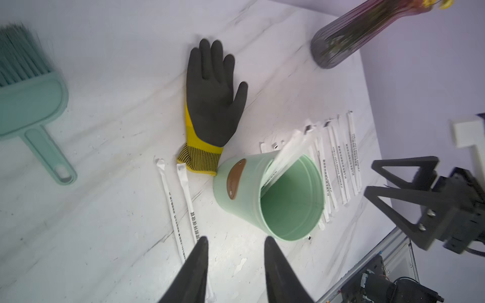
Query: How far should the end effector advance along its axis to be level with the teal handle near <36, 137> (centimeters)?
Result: Something like 13.9cm.
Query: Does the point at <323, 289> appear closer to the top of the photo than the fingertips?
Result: No.
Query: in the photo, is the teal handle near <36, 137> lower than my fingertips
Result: No.
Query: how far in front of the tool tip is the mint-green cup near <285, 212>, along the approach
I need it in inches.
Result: Around 5.3in forward.
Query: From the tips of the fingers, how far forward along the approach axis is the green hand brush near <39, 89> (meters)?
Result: The green hand brush near <39, 89> is 0.169m ahead.
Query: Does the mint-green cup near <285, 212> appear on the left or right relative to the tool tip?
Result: Pretty sure it's right.
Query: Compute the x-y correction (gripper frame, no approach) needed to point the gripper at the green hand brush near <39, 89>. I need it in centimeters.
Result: It's 25.9cm left and 5.4cm up in the gripper's frame.
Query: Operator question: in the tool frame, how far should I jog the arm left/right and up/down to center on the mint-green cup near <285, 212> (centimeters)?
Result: The alignment correction needed for the mint-green cup near <285, 212> in the gripper's frame is 7.4cm right and 11.7cm down.
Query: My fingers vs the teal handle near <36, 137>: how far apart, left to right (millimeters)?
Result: That's 259mm left.
